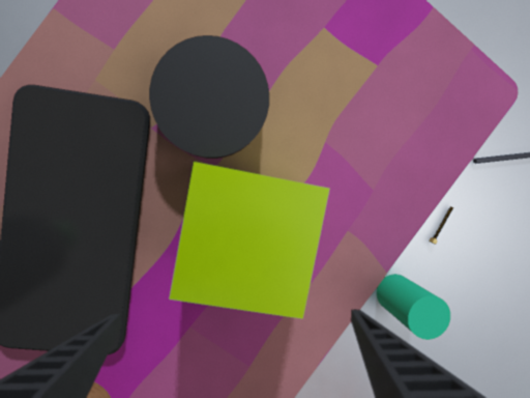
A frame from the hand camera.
Prompt: For alignment with the phone, would you move the gripper left or right?
Response: left

Prompt: What move in the gripper's own frame would carry the fingertips to the driver bit? Answer in centimetres.
Response: right 15.8 cm, up 3.3 cm and forward 12.1 cm

Prompt: From the tips of the fingers, how far is it to the block? Answer in centimetres.
Response: 4.3 cm

Prompt: Should you shift left or right to be lined up with the cylinder seen at (414, 306)?
Response: right

Prompt: From the wrist camera, does the bolt show up left or right of the gripper?
Response: right

